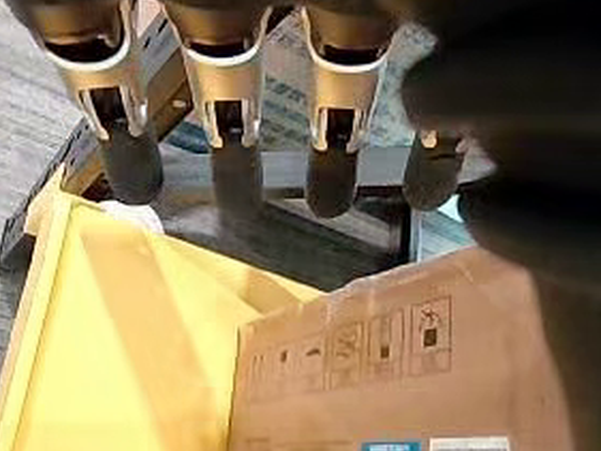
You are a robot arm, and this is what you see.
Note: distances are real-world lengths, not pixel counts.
1. Measure the straight-line distance from the point at x=296, y=402 to the point at x=306, y=420.
0.6 in.
2. Depth of the point at x=480, y=405 from the viewer?
A: 3.7 in B: 10.6 in C: 5.3 in D: 7.5 in
B
3. Please report the distance between the lens and the point at x=232, y=415.
A: 8.6 in B: 16.1 in
B
